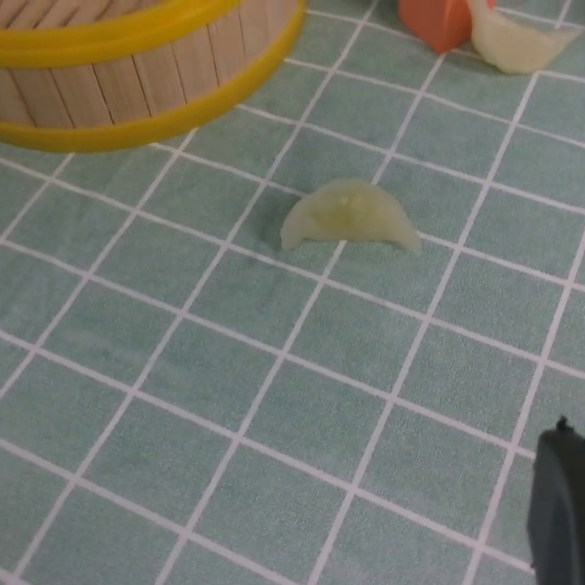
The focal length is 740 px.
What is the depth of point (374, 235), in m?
0.326
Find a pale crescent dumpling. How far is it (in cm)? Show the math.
Location: (350, 212)
Edge pixels: (289, 213), (406, 215)
Size in pixels = √((406 - 289)² + (215 - 213)²) = 117 px
Physical size ≈ 5.1 cm
Depth = focal length × physical size / size in pixels = 740 × 5.1 / 117 = 32.3 cm
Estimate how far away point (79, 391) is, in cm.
30.3
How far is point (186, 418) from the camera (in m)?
0.294
